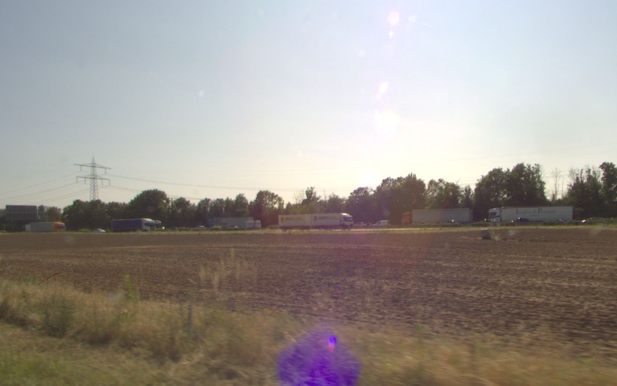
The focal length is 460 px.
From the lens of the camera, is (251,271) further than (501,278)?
Yes

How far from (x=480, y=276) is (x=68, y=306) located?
11.0m

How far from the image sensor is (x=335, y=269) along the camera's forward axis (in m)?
16.6

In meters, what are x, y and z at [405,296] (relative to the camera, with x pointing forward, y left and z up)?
(10.97, -2.38, -2.42)

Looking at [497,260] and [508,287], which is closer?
[508,287]

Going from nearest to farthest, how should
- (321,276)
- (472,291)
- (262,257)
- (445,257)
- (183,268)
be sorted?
1. (472,291)
2. (321,276)
3. (183,268)
4. (445,257)
5. (262,257)

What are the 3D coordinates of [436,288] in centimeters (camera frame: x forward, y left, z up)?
(1201, -346, -247)

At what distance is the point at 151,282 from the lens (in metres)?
15.6

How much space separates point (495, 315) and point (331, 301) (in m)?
3.78

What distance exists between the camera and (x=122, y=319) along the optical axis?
6.94m

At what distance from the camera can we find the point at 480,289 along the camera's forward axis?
37.7 ft

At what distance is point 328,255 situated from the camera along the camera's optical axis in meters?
22.7

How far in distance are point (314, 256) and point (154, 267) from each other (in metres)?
7.20

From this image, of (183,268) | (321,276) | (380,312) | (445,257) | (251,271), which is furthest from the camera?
(445,257)

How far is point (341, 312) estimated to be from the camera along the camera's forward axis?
9180mm

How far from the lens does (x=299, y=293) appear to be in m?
11.9

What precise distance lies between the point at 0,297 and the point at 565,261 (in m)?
19.6

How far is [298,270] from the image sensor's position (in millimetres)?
17039

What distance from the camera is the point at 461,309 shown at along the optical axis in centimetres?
932

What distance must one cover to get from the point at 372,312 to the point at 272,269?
9.00m

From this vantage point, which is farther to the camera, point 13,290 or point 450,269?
point 450,269

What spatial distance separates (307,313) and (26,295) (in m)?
5.25

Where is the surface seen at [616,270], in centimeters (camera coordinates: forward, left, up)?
(1503, -1076, -257)
